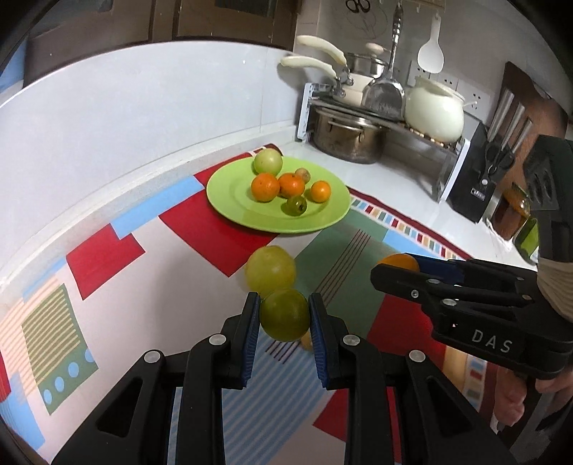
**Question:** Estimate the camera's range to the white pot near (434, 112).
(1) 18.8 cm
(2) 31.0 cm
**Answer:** 2

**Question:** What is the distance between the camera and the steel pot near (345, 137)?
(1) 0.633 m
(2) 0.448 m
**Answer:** 2

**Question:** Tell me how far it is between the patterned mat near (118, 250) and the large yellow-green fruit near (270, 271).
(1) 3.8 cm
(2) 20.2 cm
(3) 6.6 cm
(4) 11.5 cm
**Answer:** 2

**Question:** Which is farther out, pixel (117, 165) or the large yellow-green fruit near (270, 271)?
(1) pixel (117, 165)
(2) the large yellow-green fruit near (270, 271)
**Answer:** 1

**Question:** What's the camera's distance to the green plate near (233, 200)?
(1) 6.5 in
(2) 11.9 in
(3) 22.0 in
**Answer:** 2

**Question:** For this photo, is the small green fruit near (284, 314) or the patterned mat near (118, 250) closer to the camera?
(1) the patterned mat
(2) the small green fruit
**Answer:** 2

